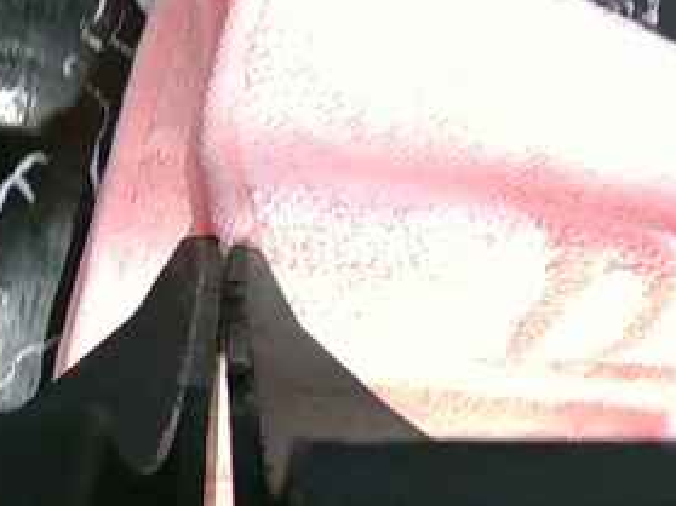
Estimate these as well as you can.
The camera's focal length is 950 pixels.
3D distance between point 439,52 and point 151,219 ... 3 inches
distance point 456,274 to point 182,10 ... 3 inches
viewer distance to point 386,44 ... 7 inches
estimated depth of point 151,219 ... 7 inches
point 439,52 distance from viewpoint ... 7 inches
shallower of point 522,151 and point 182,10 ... point 182,10
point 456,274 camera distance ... 7 inches
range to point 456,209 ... 7 inches
